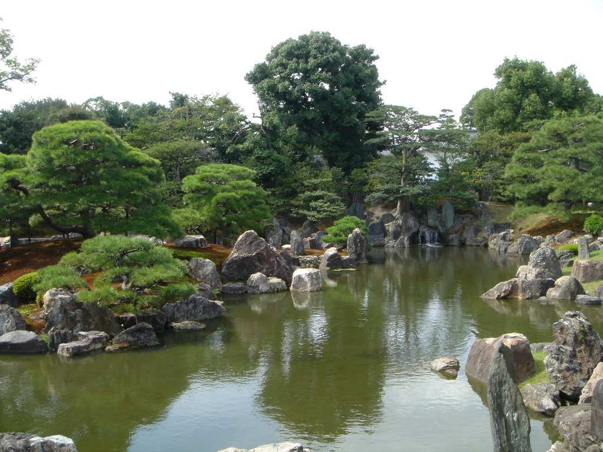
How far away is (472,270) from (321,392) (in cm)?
1819

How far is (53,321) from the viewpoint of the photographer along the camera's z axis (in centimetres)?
1486

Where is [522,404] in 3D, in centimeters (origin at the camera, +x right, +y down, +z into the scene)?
(286, 232, 743)

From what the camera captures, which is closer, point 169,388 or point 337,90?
point 169,388

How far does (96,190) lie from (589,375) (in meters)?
16.2

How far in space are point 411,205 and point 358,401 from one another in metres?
33.5

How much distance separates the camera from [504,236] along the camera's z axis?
36.8 m

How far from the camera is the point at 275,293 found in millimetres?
22375

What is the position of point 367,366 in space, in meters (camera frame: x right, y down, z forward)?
(1.48, 3.14, 12.79)

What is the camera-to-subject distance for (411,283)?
24141mm

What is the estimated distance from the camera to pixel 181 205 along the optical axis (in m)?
33.1

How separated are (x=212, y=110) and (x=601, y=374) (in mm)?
38890

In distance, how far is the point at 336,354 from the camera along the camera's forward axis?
13750 millimetres

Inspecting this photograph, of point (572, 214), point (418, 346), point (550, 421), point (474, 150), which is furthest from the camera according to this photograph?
point (474, 150)

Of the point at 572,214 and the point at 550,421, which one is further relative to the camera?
the point at 572,214

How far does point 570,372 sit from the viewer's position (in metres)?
10.1

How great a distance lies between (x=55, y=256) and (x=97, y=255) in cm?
629

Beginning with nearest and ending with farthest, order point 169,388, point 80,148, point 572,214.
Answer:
point 169,388
point 80,148
point 572,214

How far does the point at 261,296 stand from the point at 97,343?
832 cm

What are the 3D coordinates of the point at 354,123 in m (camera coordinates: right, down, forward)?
(4.14, -8.02, 44.94)

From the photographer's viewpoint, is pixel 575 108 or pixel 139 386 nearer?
pixel 139 386

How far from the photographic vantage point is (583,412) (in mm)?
8492

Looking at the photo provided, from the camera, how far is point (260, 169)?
40656 mm
